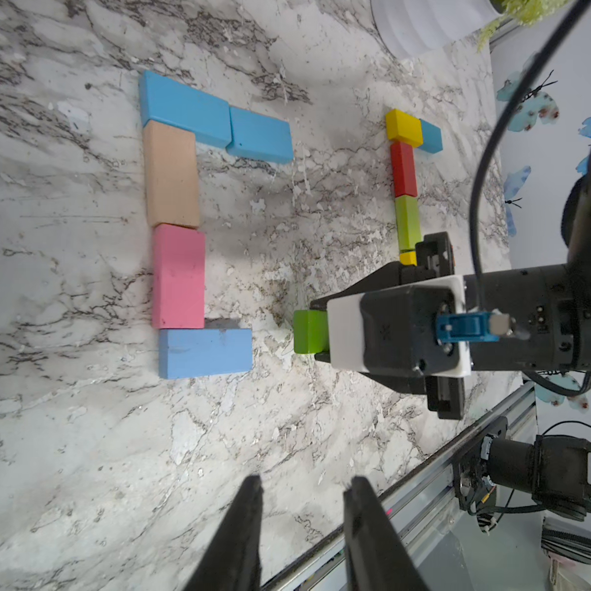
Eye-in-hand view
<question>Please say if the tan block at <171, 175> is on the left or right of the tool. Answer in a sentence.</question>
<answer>To center on the tan block at <171, 175>, the arm must translate left.</answer>
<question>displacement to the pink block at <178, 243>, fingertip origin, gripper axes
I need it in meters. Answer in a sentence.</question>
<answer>The TCP reaches the pink block at <178, 243> after a tool-frame translation of 0.077 m to the left, 0.025 m up and 0.138 m forward.</answer>
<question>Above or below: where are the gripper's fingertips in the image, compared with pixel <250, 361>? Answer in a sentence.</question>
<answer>The gripper's fingertips appear below pixel <250, 361> in the image.</answer>
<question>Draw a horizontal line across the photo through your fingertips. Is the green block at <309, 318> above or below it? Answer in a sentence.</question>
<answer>In the photo, the green block at <309, 318> is above the fingertips.</answer>
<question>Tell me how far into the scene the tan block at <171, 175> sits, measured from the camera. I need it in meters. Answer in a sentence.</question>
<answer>The z-distance from the camera to the tan block at <171, 175> is 0.211 m.</answer>
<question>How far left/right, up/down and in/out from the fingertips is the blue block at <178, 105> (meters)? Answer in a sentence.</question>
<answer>The three-part move needed to put the fingertips on the blue block at <178, 105> is 0.081 m to the left, 0.097 m up and 0.186 m forward.</answer>
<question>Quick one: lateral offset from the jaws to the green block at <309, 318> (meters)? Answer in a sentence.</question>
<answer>The side-to-side move that centers the gripper on the green block at <309, 318> is 0.005 m to the right.</answer>
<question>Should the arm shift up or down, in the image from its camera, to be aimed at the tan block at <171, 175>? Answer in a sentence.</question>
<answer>From the wrist cam's viewpoint, getting the tool on the tan block at <171, 175> means going up.</answer>
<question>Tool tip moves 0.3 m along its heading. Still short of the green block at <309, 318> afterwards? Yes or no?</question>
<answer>no</answer>
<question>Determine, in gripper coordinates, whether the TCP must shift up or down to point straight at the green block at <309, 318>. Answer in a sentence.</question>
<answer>For pointing at the green block at <309, 318>, the required vertical shift in the gripper's own frame is down.</answer>
